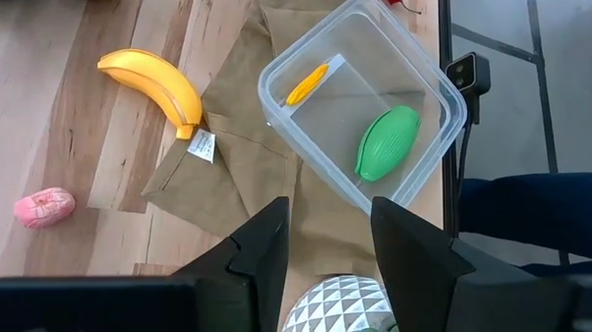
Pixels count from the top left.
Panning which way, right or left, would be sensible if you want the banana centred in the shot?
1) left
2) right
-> 1
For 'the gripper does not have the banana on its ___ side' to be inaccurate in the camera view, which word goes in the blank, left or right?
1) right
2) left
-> 2
